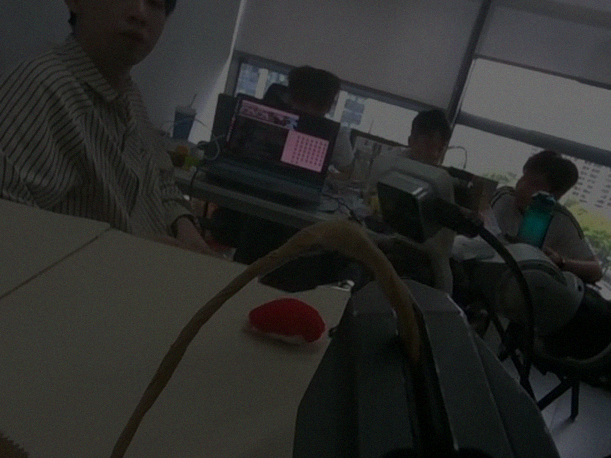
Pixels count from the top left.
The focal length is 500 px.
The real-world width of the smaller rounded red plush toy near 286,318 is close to 0.048 meters.
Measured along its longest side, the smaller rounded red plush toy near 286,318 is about 0.086 meters.
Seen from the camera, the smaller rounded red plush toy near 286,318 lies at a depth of 0.530 meters.
